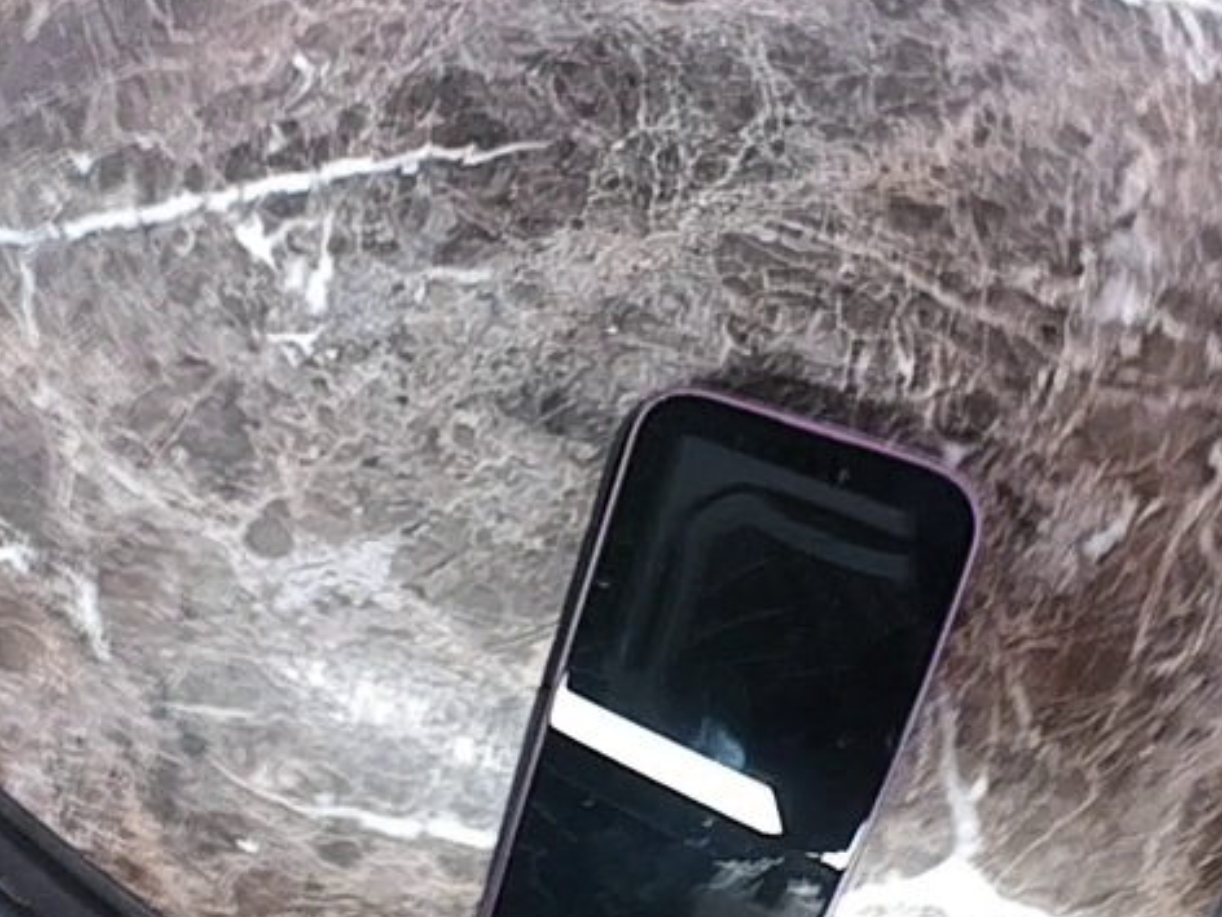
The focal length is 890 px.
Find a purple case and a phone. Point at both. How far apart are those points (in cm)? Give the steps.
Purple case: at (822, 428), depth ≈ 16.1 cm
Phone: at (775, 558), depth ≈ 16.7 cm
Gap in the image plane ≈ 2.5 cm
Depth gap = 16.7 - 16.1 = 0.6 cm
Distance = sqrt(gap in the image plane^2 + depth gap^2) = sqrt(2.5^2 + 0.6^2) = 2.6 cm
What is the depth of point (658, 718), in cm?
17.7
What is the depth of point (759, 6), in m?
0.18
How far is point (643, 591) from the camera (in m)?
0.18
